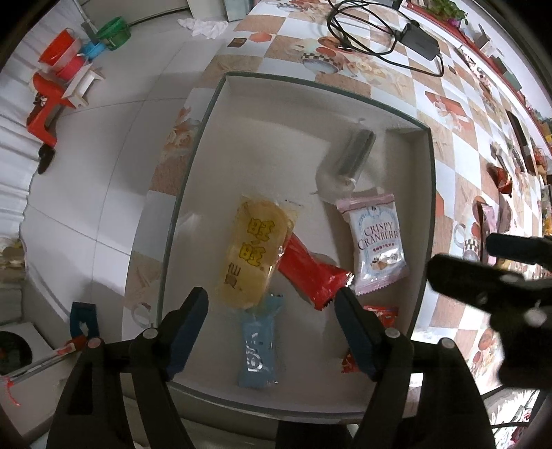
### Quick sanity check: the spot at pixel (210, 221) more than 30cm out from the camera?
A: Yes
B: No
B: No

### i need the depth for the spot at pixel (366, 169)
A: 10.1cm
B: 31.7cm
C: 5.7cm
D: 17.9cm
D: 17.9cm

### Which of the two, the spot at pixel (359, 239) or the spot at pixel (194, 101), is further from the camera?
A: the spot at pixel (359, 239)
B: the spot at pixel (194, 101)
B: the spot at pixel (194, 101)

### The spot at pixel (152, 289) is how far from the camera?
A: 12.0cm
B: 5.4cm
C: 8.0cm
D: 17.8cm
D: 17.8cm

### From the viewpoint of this shot, is the spot at pixel (332, 257) under 10cm away?
A: No
B: Yes
A: No

